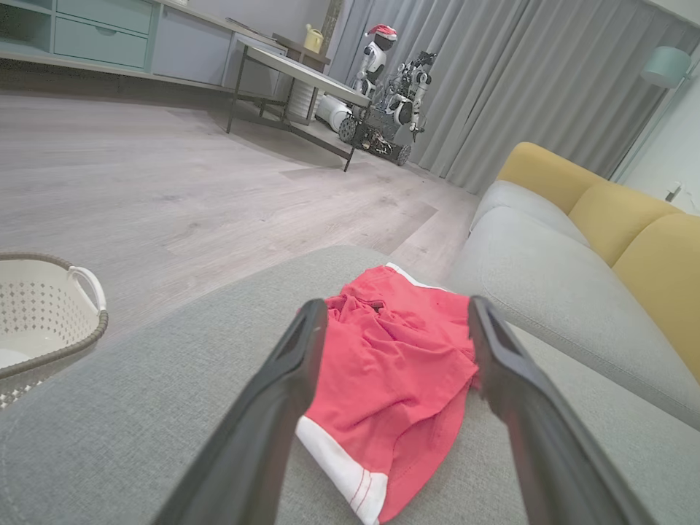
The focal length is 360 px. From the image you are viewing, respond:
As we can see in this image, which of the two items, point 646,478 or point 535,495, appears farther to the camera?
point 646,478

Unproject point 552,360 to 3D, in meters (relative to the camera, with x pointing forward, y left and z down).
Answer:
(0.431, -0.264, 0.128)

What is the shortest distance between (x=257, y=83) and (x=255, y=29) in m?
0.429

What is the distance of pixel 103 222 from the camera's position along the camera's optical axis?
991mm

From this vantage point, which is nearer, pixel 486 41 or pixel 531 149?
pixel 531 149

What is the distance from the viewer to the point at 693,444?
365mm

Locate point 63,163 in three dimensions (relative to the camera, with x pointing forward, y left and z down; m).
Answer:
(1.171, 0.866, -0.299)

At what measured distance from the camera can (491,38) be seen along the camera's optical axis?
3.228 metres

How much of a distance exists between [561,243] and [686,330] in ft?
1.579

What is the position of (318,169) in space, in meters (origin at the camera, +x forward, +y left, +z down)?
(2.155, 0.179, -0.544)

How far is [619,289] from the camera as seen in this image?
97.5 centimetres

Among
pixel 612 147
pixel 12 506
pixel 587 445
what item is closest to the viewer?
pixel 587 445

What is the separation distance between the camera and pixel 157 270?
90.3 centimetres

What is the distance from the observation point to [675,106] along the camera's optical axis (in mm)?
2451

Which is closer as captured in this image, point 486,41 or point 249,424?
point 249,424

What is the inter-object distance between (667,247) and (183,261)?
154.7 centimetres

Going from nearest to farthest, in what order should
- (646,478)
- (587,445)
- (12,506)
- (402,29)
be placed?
1. (587,445)
2. (12,506)
3. (646,478)
4. (402,29)

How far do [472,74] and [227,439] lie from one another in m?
3.984

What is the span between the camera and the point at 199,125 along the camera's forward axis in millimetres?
2024

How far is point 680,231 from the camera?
1.094 metres

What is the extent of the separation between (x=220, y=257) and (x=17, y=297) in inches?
18.81

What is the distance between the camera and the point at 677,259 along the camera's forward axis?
102.2 centimetres

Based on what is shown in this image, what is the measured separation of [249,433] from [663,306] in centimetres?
132.3
